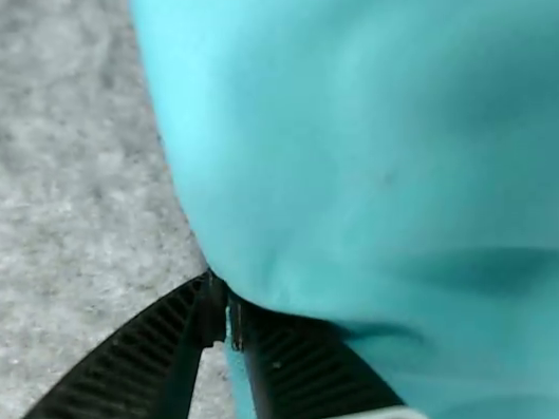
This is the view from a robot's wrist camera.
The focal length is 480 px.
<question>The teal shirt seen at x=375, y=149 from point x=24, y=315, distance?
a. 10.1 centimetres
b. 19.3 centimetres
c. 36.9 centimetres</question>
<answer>a</answer>
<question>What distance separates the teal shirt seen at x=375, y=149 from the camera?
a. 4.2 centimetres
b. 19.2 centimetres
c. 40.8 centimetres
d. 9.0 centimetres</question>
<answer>d</answer>
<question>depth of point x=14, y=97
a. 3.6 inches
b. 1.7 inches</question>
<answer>a</answer>
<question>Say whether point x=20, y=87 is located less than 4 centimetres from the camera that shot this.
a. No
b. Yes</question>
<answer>a</answer>
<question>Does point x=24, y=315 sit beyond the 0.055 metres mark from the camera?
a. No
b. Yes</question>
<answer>b</answer>
